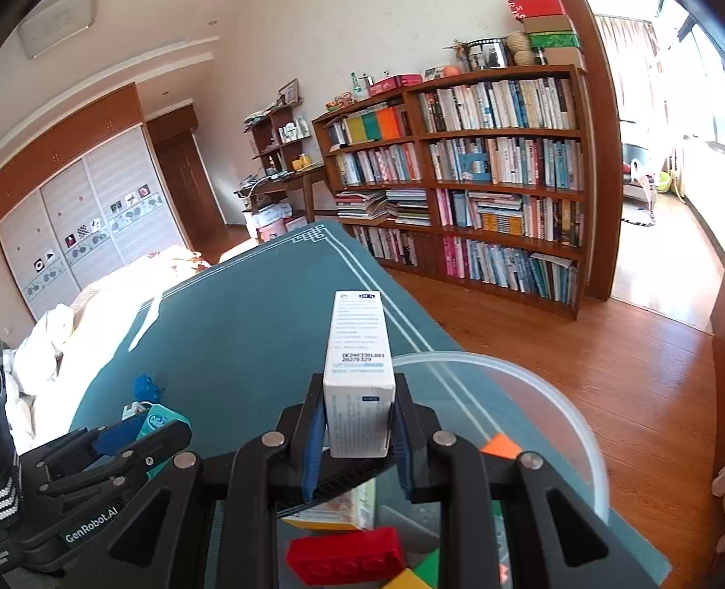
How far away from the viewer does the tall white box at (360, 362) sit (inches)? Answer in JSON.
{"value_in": 4.3}
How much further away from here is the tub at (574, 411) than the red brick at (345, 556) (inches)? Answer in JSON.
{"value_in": 1.3}
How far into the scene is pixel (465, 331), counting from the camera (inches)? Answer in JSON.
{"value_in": 50.3}
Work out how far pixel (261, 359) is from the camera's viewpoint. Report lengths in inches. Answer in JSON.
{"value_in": 12.3}
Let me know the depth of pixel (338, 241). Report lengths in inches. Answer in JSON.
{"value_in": 21.0}
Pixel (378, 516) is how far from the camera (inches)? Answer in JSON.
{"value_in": 6.0}
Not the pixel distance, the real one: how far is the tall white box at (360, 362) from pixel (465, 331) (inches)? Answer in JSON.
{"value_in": 49.8}
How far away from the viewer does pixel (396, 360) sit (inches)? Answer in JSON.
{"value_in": 8.7}
